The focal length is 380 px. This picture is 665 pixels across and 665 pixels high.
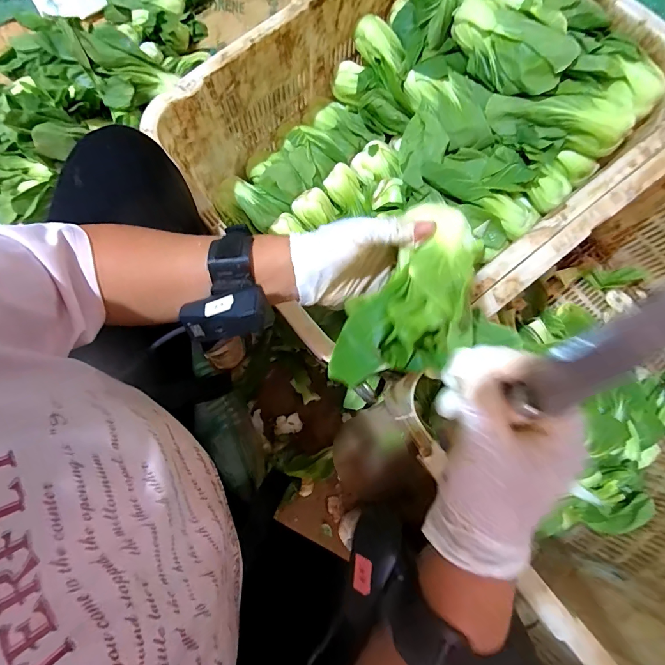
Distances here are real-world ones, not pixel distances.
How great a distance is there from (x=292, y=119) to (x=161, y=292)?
53.9cm

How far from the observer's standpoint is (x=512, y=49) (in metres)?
0.52

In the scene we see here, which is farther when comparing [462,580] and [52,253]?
[52,253]

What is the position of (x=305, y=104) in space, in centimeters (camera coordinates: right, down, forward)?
(-5.4, -43.6, 68.6)

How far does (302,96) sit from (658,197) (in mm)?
642

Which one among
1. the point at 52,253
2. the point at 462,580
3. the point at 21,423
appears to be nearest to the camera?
the point at 21,423

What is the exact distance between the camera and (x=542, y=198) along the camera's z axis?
0.56 m

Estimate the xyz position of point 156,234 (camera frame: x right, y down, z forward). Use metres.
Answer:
(-0.154, -0.086, 0.314)

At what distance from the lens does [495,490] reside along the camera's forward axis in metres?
0.21

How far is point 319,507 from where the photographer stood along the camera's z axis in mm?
718

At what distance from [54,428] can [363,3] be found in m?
0.71

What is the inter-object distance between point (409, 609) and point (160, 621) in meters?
0.14

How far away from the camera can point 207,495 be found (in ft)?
1.01

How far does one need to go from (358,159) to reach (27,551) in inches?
25.40

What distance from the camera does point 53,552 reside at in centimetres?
19.7

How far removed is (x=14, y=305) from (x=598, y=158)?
711 mm

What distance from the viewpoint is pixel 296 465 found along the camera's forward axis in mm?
724

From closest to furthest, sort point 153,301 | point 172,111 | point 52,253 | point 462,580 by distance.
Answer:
1. point 462,580
2. point 52,253
3. point 153,301
4. point 172,111

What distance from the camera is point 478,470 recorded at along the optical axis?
21.3 centimetres

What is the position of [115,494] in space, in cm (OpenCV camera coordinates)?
(-13.7, 10.0, 23.4)

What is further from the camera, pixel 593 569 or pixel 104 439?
pixel 593 569

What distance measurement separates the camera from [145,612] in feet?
0.67

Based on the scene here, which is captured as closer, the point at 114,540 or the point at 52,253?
the point at 114,540
